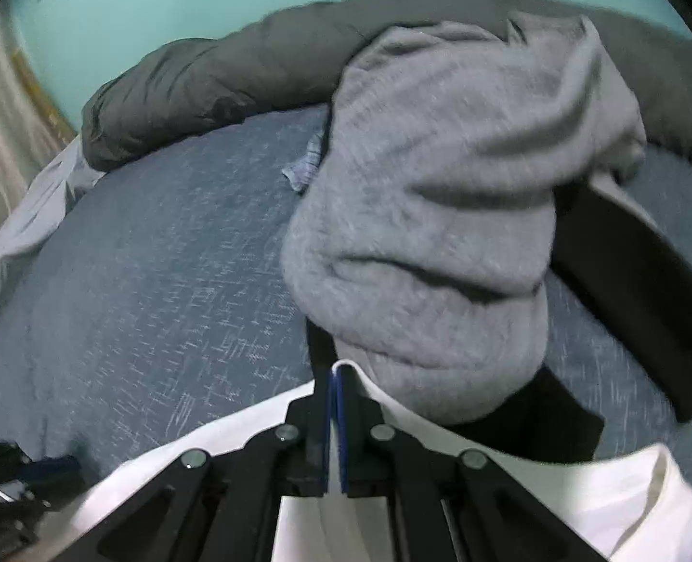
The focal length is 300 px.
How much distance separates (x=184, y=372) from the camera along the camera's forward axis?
18.1cm

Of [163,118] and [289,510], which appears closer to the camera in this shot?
[289,510]

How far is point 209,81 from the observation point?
1.336 ft

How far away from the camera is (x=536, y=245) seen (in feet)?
0.451

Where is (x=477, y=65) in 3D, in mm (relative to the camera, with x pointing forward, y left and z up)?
(176, -108, 176)

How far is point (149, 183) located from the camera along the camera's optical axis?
0.475m

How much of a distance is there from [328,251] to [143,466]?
17.5 cm

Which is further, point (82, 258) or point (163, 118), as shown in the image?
point (163, 118)

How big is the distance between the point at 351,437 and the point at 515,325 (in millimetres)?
91

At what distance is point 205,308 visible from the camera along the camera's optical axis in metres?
0.216

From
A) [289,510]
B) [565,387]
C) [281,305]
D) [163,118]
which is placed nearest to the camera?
[289,510]

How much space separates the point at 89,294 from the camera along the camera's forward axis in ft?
0.989

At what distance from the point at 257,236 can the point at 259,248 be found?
0.059 feet

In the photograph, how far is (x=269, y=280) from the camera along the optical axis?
21.8cm

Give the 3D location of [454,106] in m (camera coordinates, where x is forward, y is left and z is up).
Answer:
(0.162, -0.072, 0.115)

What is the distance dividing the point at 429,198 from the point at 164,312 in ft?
0.755

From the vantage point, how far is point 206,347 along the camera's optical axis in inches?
7.48

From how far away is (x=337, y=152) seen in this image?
8.57 inches

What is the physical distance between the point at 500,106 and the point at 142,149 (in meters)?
0.717

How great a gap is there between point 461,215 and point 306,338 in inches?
4.53

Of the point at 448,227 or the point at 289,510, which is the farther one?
the point at 448,227

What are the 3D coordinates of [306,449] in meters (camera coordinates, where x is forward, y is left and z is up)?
(0.073, 0.011, -0.047)

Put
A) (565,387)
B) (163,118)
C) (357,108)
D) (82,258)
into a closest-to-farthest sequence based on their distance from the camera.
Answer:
(565,387), (357,108), (82,258), (163,118)
